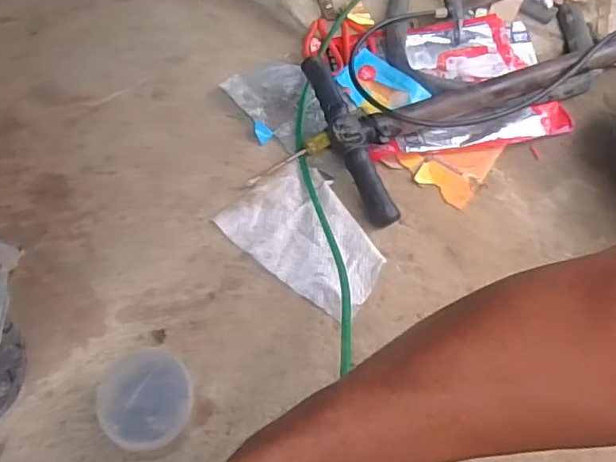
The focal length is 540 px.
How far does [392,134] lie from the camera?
0.702m

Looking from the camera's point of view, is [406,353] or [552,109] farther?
[552,109]

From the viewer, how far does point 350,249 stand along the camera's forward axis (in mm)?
646

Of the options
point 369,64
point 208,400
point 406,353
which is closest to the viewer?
point 406,353

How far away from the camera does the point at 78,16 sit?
0.838 meters

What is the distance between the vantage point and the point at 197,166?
0.705m

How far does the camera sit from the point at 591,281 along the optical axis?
0.247 meters

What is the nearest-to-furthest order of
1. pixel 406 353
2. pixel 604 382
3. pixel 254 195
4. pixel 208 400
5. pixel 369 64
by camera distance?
1. pixel 604 382
2. pixel 406 353
3. pixel 208 400
4. pixel 254 195
5. pixel 369 64

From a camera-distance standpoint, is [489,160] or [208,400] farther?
[489,160]

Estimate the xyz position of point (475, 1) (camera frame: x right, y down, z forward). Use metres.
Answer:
(0.270, -0.376, 0.868)

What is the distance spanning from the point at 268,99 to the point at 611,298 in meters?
0.593

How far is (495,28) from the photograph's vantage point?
0.852m

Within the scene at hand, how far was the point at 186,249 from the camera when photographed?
64.5 cm

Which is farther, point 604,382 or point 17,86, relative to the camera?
point 17,86

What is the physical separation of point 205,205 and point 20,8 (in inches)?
20.77

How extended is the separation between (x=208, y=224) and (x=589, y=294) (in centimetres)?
48.3

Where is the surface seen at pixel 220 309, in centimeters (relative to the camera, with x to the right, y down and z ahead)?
(-10.0, 8.3, 61.3)

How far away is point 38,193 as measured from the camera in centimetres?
67.1

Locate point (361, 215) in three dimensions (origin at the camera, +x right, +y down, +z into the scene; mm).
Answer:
(62, -22, 677)

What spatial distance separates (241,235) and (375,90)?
0.305 m

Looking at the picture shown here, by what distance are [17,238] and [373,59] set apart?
54.5cm

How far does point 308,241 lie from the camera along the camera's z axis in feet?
2.140

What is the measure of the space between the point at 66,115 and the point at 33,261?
222mm
